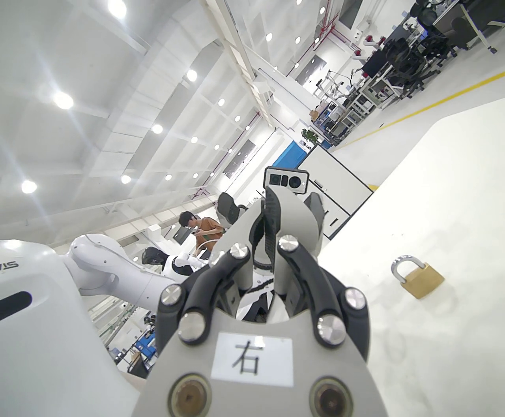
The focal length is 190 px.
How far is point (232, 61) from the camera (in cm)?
466.3
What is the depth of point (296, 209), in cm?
9.8
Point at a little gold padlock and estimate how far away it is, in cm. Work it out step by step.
Location: (419, 277)
Edges: (404, 288), (425, 263)
Size in pixels = sqrt((425 - 404)**2 + (288 - 263)**2) = 33 px
True size ~ 4.2 cm
Depth = focal length * true size / size in pixels = 190 * 4.2 / 33 = 24.2 cm
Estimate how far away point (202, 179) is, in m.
7.236
